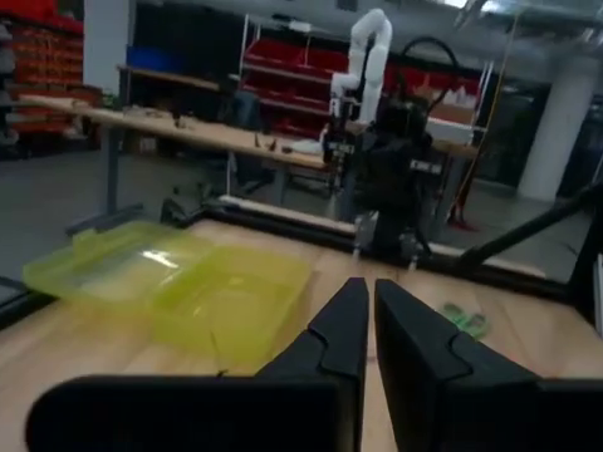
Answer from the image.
From where the camera is, is the point at (398, 230) the more distant one compared to the point at (435, 324)?
=> Yes.
Compare the depth of the point at (565, 239) and the point at (214, 303); which is closer to the camera?
=> The point at (214, 303).
Looking at this photo, is the point at (498, 200) farther from the camera than the point at (24, 177)?
=> Yes.
How far off is the point at (153, 178) from whoever took this picture? In centimetres, please.
=> 376 centimetres.
